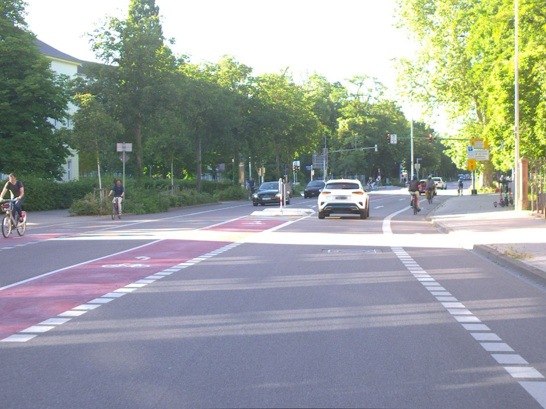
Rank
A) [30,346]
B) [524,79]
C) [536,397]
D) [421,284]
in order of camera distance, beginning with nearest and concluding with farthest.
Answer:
[536,397] < [30,346] < [421,284] < [524,79]

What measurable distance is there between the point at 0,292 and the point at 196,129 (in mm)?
56050

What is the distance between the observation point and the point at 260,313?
13433 millimetres

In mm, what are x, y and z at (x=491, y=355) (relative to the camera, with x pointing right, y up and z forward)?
(1942, -1334, 10361)

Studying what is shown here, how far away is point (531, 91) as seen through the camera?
48.2m

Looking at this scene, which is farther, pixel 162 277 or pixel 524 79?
pixel 524 79

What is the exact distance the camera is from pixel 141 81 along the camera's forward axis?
6412 cm

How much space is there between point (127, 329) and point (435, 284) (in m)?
6.46

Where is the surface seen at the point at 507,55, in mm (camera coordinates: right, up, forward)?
(11491, 7289, 57128)

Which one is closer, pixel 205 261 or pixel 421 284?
pixel 421 284

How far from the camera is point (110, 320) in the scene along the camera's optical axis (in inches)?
496

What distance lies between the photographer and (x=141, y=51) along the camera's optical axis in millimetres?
62001

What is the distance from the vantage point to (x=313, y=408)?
25.8 ft

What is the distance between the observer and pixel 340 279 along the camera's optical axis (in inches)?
697

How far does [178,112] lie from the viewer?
59.6 metres

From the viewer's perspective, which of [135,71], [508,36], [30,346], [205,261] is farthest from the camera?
[135,71]

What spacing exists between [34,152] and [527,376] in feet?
190

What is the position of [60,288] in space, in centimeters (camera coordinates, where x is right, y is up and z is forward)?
(-294, -115, 1621)

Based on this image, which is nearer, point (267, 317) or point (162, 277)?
point (267, 317)

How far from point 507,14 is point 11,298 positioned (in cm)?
5025

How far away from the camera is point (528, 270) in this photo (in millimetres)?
18899

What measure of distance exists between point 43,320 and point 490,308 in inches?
207

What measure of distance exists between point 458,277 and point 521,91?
3057 cm
